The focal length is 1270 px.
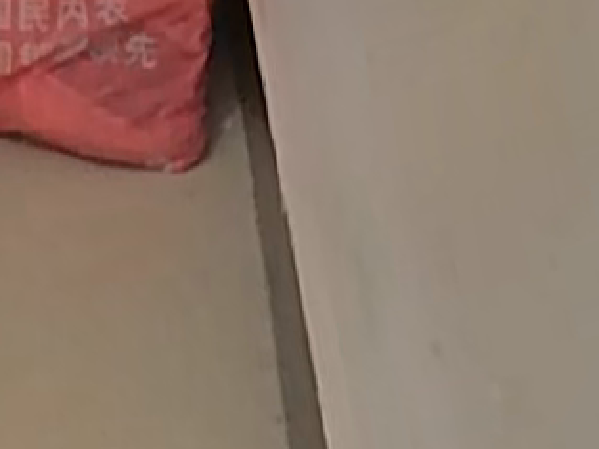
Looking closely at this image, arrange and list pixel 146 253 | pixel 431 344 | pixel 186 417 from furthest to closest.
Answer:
pixel 146 253, pixel 186 417, pixel 431 344

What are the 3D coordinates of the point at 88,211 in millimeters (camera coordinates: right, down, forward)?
(-172, -10, 1028)

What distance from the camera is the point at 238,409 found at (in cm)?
89.8

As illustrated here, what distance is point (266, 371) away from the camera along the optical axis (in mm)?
944

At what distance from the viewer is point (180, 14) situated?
3.404 feet

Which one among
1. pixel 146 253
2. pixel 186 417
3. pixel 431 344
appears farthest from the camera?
pixel 146 253

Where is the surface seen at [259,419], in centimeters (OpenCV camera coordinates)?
(-2.9, 13.4, 88.8)

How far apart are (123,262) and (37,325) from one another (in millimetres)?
104

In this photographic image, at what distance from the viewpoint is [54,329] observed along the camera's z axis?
93.4 cm

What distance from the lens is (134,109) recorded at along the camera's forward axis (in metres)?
1.029

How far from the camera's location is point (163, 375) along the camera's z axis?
0.924 m

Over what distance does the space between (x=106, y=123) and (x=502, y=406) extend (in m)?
0.630

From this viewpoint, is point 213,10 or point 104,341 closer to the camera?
point 104,341

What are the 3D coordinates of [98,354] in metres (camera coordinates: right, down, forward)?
(-0.147, 0.096, 0.924)

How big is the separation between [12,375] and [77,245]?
154 millimetres

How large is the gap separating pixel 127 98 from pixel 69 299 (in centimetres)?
17.6

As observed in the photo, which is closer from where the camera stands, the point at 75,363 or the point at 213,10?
the point at 75,363

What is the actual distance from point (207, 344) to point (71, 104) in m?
0.224

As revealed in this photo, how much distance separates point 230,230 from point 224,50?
151mm

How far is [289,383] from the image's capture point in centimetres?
82.5

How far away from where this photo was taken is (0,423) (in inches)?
33.00

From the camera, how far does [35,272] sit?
96.8cm

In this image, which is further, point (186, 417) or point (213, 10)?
point (213, 10)
